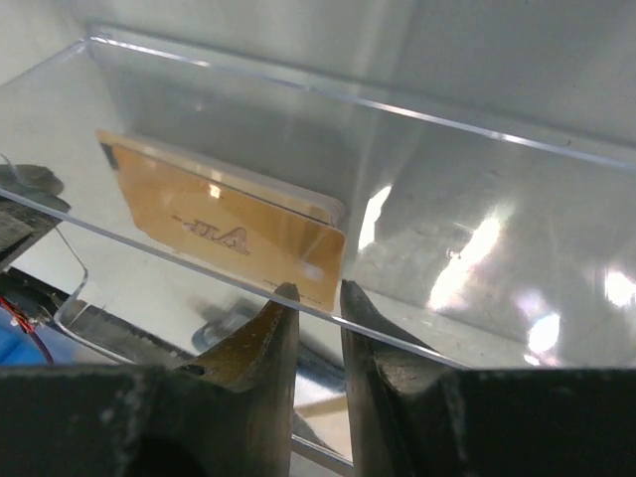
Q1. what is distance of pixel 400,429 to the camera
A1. ~1.9 inches

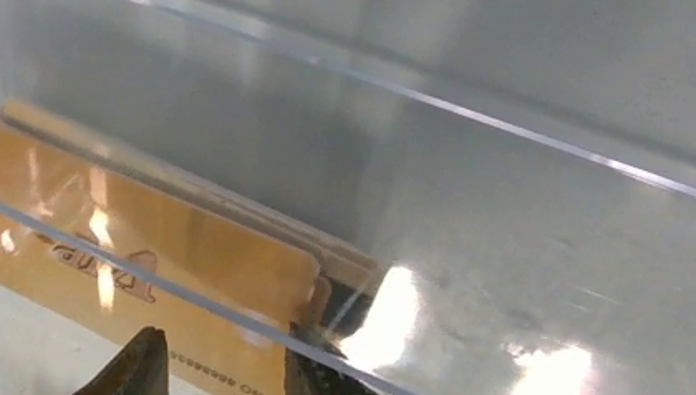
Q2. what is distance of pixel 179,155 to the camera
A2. ~6.1 inches

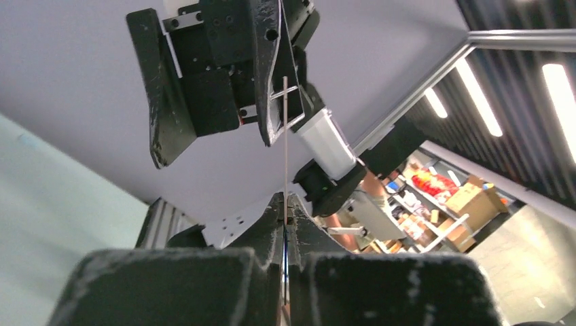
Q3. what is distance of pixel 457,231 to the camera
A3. ~146.8 inches

